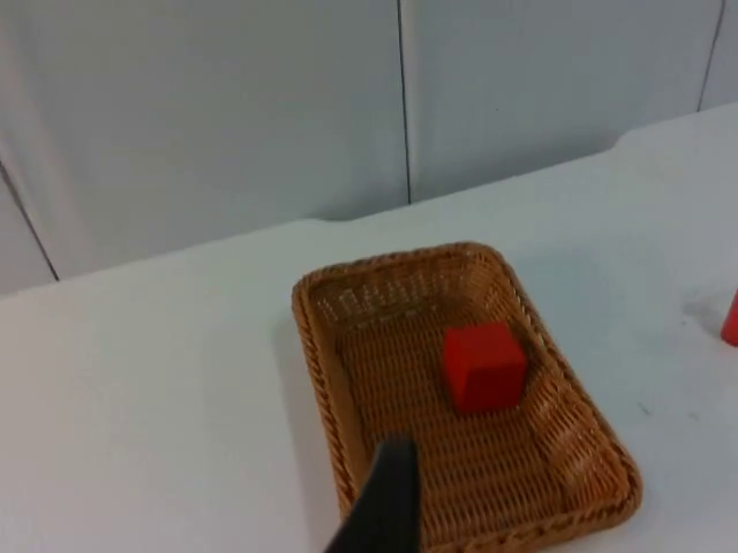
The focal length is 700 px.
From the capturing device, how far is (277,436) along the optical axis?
1.858 ft

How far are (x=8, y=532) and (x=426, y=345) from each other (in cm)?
35.0

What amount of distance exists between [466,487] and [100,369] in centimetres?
34.4

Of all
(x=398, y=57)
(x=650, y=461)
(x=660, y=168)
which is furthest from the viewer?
(x=660, y=168)

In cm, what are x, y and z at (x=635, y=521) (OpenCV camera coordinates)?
(18.1, 16.0, 49.2)

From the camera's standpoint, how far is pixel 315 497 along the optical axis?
521 mm

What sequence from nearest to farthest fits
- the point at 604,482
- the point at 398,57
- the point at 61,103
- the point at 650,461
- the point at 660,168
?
1. the point at 604,482
2. the point at 650,461
3. the point at 61,103
4. the point at 398,57
5. the point at 660,168

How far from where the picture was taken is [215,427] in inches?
22.69

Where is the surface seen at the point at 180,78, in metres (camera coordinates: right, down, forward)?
(-0.176, -0.192, 0.650)

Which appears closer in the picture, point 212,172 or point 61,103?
point 61,103

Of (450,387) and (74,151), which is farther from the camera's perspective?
(74,151)

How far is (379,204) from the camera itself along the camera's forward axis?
0.825 metres

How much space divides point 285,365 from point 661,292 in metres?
0.356

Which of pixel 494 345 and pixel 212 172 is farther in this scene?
pixel 212 172

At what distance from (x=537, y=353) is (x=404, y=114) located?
0.334m

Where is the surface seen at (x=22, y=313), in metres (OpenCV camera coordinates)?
(-0.345, 0.024, 0.703)

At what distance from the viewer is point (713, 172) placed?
0.815m

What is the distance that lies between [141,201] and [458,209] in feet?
1.110

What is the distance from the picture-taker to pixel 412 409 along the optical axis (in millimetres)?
560

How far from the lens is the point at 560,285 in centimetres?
68.6

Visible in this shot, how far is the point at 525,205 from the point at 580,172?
0.097m

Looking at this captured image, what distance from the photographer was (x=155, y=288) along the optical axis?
720 millimetres

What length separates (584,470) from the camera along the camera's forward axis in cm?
48.7
